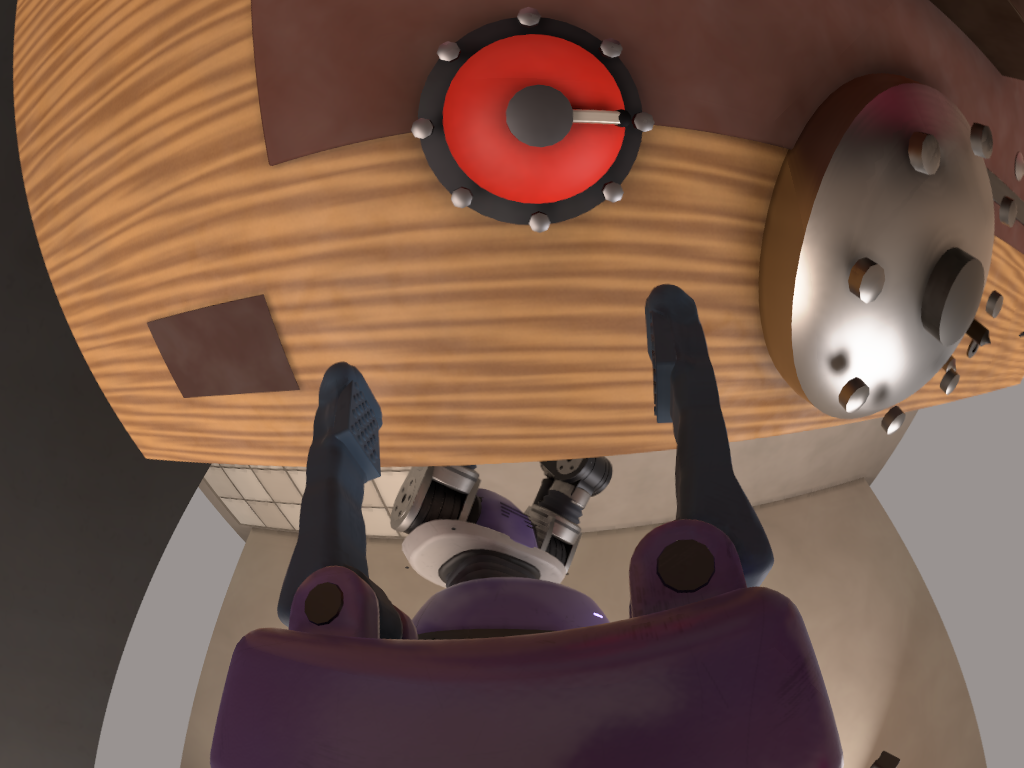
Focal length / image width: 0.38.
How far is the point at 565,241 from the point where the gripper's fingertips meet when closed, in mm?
109

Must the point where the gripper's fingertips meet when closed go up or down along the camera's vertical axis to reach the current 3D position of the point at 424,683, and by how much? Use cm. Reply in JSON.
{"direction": "down", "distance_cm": 4.6}

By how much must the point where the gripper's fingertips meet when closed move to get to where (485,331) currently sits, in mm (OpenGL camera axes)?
(-13, 23, -109)

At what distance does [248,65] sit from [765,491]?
227.5 cm

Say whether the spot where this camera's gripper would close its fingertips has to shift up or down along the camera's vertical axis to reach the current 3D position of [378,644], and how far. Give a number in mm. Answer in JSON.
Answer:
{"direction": "down", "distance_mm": 46}

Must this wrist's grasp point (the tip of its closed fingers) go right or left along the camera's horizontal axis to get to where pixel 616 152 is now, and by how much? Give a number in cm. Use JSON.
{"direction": "right", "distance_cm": 5.0}

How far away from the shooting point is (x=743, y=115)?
0.156 m

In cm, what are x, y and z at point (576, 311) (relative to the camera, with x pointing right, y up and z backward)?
(4.0, 4.5, -23.8)

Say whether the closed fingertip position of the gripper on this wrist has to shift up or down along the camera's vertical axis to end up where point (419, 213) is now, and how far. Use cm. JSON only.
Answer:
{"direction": "up", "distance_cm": 8.5}

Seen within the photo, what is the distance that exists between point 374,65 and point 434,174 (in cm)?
7.2

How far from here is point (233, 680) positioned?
1.43 inches

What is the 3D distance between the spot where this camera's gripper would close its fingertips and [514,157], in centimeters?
8.4

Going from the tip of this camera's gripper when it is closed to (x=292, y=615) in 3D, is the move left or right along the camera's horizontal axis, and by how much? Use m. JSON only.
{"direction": "left", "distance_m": 0.039}

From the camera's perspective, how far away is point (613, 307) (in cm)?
23.6

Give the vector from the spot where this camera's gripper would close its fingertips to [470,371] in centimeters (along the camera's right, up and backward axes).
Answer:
(-2.5, -0.2, -12.7)

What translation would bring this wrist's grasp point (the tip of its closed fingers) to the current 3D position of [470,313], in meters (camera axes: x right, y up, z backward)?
(-0.022, 0.033, -0.102)

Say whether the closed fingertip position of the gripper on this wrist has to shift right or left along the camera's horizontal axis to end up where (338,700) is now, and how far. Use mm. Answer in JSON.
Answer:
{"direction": "left", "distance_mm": 18}

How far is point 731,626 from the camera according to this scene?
3.3cm

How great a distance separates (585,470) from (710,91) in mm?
879

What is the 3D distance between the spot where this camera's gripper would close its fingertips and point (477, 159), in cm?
8.6
